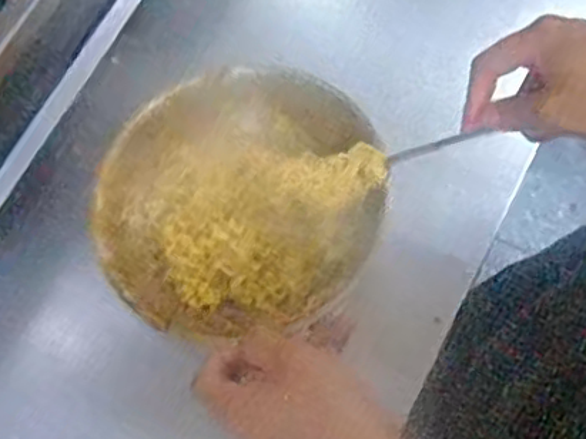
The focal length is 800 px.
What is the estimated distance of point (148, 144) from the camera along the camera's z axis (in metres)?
0.564

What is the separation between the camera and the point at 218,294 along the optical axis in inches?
21.09

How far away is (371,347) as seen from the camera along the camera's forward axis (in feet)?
1.915

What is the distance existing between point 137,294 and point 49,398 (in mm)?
205

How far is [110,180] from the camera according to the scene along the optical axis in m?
0.552

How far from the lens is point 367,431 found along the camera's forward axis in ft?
1.457

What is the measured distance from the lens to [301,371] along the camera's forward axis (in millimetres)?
454

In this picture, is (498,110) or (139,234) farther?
(139,234)

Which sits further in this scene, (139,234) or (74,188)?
(74,188)

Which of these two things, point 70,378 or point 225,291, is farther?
point 70,378

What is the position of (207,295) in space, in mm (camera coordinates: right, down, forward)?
(-57, 51, 535)

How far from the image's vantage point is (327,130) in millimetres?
573

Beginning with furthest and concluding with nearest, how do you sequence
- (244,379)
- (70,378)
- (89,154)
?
(89,154) > (70,378) > (244,379)

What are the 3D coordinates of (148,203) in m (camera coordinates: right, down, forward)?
(-0.100, -0.011, 0.556)

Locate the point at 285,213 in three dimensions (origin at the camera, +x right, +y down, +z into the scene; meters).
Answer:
(-0.005, -0.004, 0.546)

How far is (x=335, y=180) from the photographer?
51.4 cm

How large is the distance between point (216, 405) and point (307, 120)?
21.9cm

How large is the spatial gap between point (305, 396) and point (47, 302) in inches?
12.98

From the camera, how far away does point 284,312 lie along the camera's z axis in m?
0.537

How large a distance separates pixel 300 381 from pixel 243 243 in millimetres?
124

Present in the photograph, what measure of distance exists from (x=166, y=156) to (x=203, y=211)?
0.160 feet

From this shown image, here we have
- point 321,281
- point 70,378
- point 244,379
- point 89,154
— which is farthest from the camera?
point 89,154
